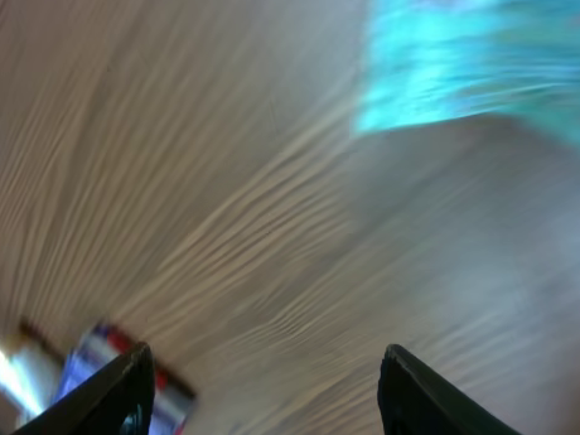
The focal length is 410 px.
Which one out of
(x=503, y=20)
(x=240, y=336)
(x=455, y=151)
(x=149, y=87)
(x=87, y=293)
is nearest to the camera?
(x=503, y=20)

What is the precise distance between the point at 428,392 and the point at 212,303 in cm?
28.5

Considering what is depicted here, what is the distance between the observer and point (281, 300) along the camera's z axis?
0.314 metres

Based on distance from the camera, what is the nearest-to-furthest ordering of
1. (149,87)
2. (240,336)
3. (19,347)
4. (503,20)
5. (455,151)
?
(503,20), (455,151), (149,87), (240,336), (19,347)

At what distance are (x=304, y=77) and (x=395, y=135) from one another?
6.1 cm

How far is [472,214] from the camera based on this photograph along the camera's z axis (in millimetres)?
241

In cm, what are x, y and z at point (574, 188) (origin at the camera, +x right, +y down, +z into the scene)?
(14.6, -1.5, 21.8)

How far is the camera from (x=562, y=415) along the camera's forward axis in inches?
11.15

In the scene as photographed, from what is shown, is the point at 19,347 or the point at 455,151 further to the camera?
the point at 19,347

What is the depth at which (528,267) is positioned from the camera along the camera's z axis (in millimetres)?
244

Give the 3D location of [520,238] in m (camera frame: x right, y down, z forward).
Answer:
(0.130, 0.012, 0.238)

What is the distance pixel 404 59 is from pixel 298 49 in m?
0.057

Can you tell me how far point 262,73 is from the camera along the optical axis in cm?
23.9

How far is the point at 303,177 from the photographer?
0.859 feet

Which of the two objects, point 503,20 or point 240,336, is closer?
point 503,20

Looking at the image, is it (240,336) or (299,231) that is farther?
(240,336)

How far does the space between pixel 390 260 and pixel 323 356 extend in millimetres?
107

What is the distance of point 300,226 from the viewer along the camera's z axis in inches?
10.96

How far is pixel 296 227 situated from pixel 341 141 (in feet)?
0.223

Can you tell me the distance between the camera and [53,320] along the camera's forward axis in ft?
1.396

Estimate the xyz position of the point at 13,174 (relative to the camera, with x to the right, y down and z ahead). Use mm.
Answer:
(-244, -38, 343)

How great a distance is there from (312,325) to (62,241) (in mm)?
239

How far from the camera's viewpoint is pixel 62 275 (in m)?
0.385
